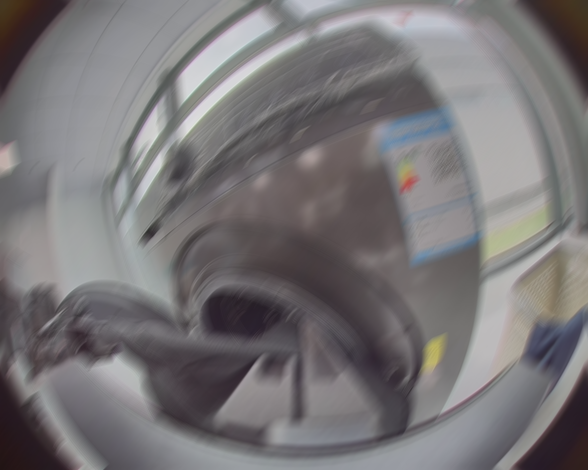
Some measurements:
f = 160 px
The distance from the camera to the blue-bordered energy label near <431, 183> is 9.0 cm.
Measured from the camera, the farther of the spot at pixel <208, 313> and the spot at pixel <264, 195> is the spot at pixel <208, 313>.
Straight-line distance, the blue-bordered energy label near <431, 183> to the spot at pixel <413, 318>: 11.9 cm.
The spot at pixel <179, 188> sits 18.2 cm from the camera.
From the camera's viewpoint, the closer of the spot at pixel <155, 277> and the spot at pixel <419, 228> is the spot at pixel <419, 228>.
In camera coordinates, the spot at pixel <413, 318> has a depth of 11.5 cm.
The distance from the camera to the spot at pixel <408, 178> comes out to 9.6 cm.
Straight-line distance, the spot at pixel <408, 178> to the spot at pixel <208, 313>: 37.0 cm.
